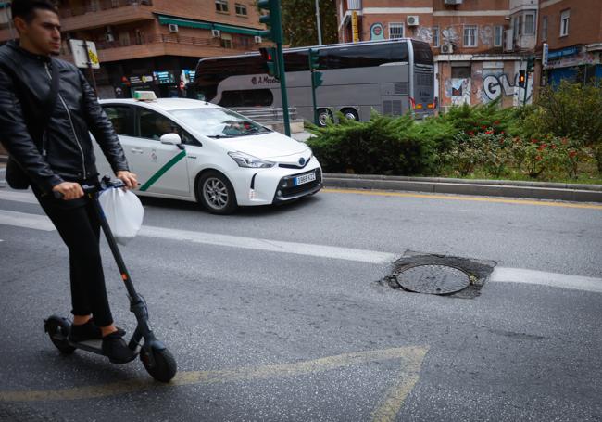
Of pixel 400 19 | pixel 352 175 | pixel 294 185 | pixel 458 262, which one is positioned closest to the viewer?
pixel 458 262

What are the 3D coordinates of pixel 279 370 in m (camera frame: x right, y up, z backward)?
(-0.13, -0.99, -2.84)

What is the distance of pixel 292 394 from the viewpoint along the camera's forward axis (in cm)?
260

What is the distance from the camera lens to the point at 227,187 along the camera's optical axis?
653cm

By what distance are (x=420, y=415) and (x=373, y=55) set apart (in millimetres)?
19196

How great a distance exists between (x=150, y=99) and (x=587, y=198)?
268 inches

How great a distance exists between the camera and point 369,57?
19.9 metres

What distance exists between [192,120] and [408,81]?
1446 centimetres

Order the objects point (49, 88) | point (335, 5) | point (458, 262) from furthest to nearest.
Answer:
point (335, 5) > point (458, 262) > point (49, 88)

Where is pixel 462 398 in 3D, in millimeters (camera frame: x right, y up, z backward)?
(884, -1023, -2510)

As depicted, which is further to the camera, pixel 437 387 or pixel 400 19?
pixel 400 19

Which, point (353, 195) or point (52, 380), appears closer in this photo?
point (52, 380)

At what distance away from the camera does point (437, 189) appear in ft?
24.7

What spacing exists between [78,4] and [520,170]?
41.1 metres

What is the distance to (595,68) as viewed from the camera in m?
28.4

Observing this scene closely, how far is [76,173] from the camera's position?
2592 millimetres

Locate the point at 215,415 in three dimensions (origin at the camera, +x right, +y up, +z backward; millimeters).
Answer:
(-461, -1098, -2473)

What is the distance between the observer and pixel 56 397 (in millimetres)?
2688

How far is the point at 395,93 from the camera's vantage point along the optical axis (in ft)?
65.3

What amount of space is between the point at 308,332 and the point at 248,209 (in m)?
3.88

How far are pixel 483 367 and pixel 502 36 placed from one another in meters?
39.4

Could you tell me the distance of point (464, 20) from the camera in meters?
35.8

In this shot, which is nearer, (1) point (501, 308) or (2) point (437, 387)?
(2) point (437, 387)
